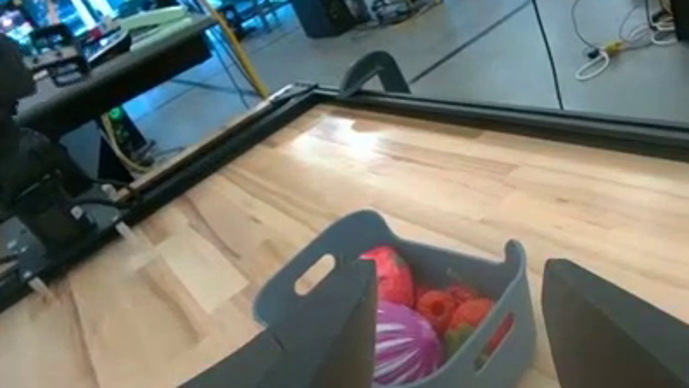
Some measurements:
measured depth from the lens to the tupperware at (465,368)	24.0 centimeters
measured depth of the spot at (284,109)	82.8 centimeters
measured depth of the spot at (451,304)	30.2 centimeters
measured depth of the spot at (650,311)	7.6 centimeters
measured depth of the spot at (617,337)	7.3 centimeters
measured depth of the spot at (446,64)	313.6 centimeters
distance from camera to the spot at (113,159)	140.4 centimeters
